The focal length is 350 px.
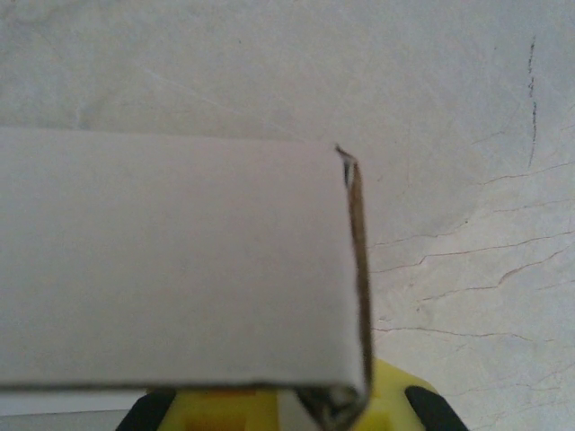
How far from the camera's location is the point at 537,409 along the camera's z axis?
15.2cm

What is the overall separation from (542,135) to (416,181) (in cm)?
5.1

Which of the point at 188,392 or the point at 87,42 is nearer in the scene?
the point at 188,392

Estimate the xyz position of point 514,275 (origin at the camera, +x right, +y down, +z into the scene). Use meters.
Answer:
(0.092, 0.023, 0.139)

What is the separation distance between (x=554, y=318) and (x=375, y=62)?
0.127 m

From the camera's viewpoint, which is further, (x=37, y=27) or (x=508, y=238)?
(x=508, y=238)

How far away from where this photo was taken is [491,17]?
0.395 feet

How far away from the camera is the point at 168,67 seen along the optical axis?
0.368 ft

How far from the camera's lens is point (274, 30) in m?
0.114

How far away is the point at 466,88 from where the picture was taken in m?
0.124

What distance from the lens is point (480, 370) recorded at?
146 millimetres

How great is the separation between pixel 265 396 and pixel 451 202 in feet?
0.336

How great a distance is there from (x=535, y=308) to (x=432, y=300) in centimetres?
4.5

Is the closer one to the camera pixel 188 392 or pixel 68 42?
pixel 188 392

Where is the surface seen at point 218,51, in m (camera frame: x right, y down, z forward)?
(-0.021, -0.053, 0.113)

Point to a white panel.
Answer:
(171, 260)

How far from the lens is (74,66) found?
0.109 m

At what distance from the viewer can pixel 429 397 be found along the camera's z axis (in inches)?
2.38
